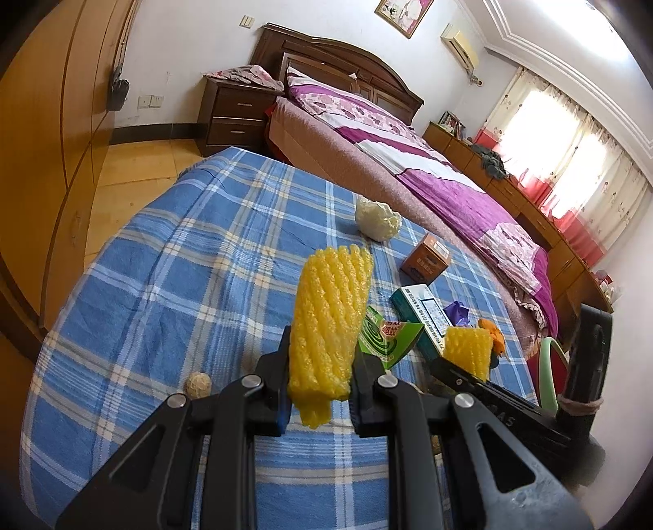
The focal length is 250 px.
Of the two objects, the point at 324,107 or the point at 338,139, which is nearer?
the point at 338,139

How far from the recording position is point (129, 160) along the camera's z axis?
3.524 feet

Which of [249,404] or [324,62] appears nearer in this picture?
[249,404]

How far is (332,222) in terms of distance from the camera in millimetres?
319

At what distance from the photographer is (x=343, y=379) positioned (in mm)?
78

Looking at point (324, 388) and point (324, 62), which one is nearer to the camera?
point (324, 388)

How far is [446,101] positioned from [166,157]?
3485 millimetres

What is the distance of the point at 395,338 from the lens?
20.8 centimetres

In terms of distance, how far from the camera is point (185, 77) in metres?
1.087

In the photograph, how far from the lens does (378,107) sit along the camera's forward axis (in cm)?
201.6

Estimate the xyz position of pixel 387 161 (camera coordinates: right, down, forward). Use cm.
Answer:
(28.6, -48.6, 102.3)

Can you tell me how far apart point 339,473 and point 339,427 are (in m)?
0.035

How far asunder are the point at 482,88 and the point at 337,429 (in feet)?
13.796

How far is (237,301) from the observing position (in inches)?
7.21

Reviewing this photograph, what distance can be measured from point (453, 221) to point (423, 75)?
2.535 m

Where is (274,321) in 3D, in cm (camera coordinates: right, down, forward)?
(-3.8, 4.0, 18.8)

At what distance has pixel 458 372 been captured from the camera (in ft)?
0.555

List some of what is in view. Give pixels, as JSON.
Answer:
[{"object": "yellow foam fruit net", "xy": [330, 318]}]
